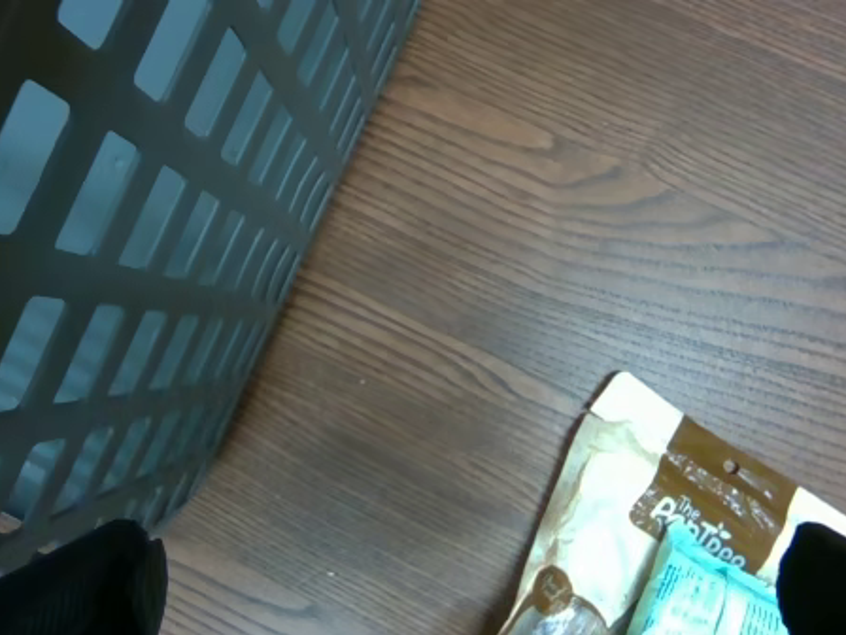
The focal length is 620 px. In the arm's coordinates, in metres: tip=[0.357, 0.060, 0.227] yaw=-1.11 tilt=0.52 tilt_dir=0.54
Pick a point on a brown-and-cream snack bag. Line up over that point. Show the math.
Brown-and-cream snack bag: at (656, 473)
Where the gripper would land: (467, 432)
Offset right in the image ≈ 0.096 m
Offset up in the image ≈ -0.019 m
Image right, in the arm's axes = (cos(yaw), sin(yaw)) = (cos(-1.11), sin(-1.11)) = (0.445, -0.896)
Image up, in the arm's axes = (-sin(yaw), cos(yaw)) = (0.896, 0.445)
Move = offset right * image right + offset up * image up = 0.096 * (0.445, -0.896) + (-0.019) * (0.896, 0.445) = (0.026, -0.094) m
Goal = tip + move = (0.357, 0.060) + (0.026, -0.094) = (0.383, -0.034) m
Length of the move = sqrt(0.026^2 + (-0.094)^2) = 0.098 m
Lined up before moving (within 0.02 m)? 0.098 >= 0.02, so no
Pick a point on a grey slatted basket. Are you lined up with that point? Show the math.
Grey slatted basket: at (80, 257)
Where the gripper would land: (467, 432)
Offset right in the image ≈ -0.082 m
Offset up in the image ≈ 0.054 m
Image right, in the arm's axes = (cos(yaw), sin(yaw)) = (cos(-1.11), sin(-1.11)) = (0.445, -0.896)
Image up, in the arm's axes = (-sin(yaw), cos(yaw)) = (0.896, 0.445)
Move = offset right * image right + offset up * image up = -0.082 * (0.445, -0.896) + 0.054 * (0.896, 0.445) = (0.012, 0.098) m
Goal = tip + move = (0.357, 0.060) + (0.012, 0.098) = (0.369, 0.158) m
Length of the move = sqrt(0.012^2 + 0.098^2) = 0.099 m
Lined up (within 0.02 m)? 0.099 >= 0.02, so no
